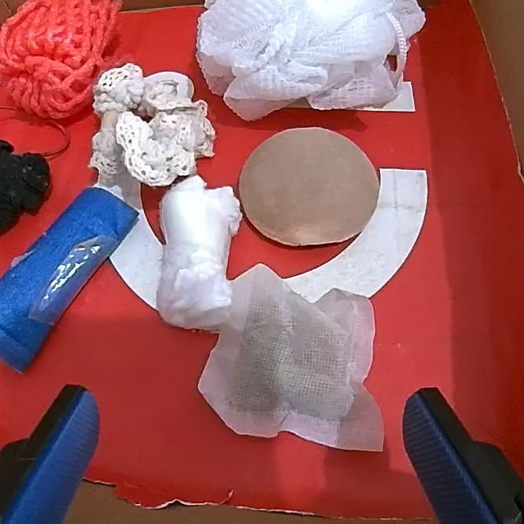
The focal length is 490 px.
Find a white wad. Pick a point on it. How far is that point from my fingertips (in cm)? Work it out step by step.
Where the fingertips would meet: pixel (251, 401), depth ≈ 12.9 cm
White wad: pixel (195, 252), depth ≈ 15.9 cm
Forward = object depth − fingertip depth = 15.9 − 12.9 = 3.0 cm
Right of the fingertips ≈ -1.8 cm
Down from the fingertips ≈ -4.1 cm
Total distance = √(forward² + right² + down²) = √(3.0² + (-1.8)² + (-4.1)²) = 5.4 cm
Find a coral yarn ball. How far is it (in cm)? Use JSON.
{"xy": [57, 44], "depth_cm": 19.2}
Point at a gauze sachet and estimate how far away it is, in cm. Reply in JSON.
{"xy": [292, 361], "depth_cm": 14.6}
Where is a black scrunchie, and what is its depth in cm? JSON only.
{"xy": [1, 187], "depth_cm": 17.7}
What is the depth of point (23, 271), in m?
0.166
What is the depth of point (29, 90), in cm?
20.5
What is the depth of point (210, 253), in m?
0.159
